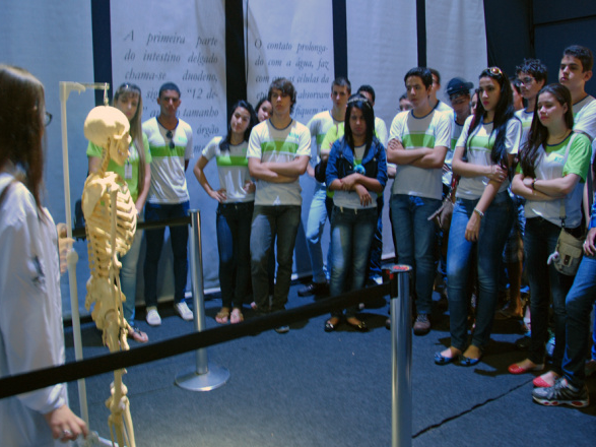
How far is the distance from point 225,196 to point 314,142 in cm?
119

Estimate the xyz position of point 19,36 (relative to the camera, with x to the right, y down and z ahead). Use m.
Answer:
(-1.89, -1.27, 3.68)

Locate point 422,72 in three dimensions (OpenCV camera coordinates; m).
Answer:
(0.82, -0.99, 3.59)

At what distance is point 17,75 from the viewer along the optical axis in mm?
1422

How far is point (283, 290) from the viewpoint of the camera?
3964 mm

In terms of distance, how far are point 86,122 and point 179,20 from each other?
9.11 ft

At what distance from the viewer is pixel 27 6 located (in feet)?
12.1

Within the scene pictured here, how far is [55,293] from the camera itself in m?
1.50

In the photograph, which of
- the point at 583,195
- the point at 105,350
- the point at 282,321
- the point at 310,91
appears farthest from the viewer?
the point at 310,91

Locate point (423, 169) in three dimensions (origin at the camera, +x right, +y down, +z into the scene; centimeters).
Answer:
(83, -36, 364)

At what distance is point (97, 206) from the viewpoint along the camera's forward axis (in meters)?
1.83

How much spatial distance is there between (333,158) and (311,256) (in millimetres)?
1244

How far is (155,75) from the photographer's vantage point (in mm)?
4217

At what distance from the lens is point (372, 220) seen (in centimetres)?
380

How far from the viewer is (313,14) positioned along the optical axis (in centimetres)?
512

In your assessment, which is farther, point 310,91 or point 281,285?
point 310,91

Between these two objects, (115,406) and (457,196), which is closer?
(115,406)

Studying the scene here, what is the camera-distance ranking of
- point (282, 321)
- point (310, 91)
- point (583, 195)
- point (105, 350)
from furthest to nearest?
point (310, 91) > point (105, 350) > point (583, 195) > point (282, 321)

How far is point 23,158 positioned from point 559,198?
2.51 m

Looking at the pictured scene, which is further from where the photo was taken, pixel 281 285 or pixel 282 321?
pixel 281 285

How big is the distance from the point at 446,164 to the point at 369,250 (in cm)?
107

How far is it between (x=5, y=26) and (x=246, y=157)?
184 cm

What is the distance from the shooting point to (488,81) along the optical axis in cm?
312
